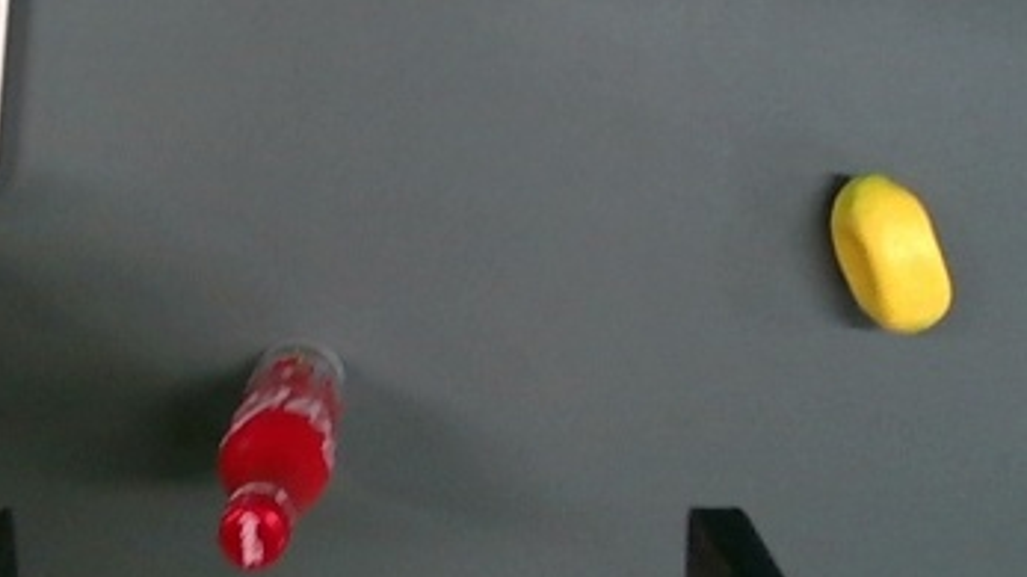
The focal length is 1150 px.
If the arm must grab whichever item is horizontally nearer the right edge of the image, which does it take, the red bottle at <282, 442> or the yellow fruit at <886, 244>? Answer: The yellow fruit
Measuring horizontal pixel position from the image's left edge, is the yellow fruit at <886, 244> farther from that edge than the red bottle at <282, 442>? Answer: Yes
